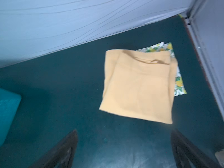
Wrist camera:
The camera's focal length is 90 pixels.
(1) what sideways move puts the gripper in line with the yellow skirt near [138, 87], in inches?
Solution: right: 2.1 inches
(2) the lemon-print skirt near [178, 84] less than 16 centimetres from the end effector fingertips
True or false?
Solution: false
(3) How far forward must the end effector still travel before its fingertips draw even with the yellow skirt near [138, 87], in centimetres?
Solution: around 21.1 centimetres
